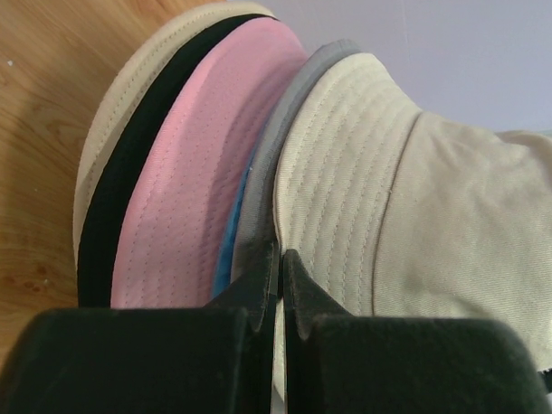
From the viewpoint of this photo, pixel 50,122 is 0.23 meters away.
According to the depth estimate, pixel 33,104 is 0.23 meters from the camera.
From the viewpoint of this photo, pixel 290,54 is 0.18 meters away.
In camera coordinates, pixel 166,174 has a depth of 0.14 meters.
